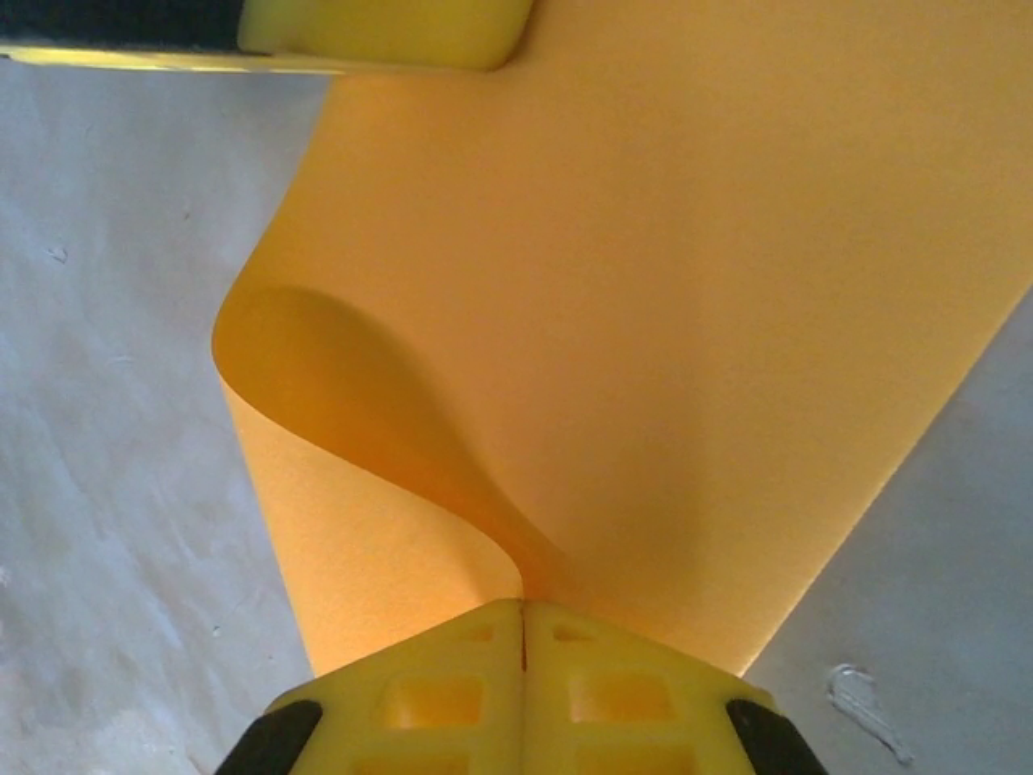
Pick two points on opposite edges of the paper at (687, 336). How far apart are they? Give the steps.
Physical span ≈ 11.9 cm
Edges: (215, 336), (993, 336)
Span in the image = 993 - 215 = 778 px
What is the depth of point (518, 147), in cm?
8.7
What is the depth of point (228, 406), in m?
0.125
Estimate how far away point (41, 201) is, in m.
0.149
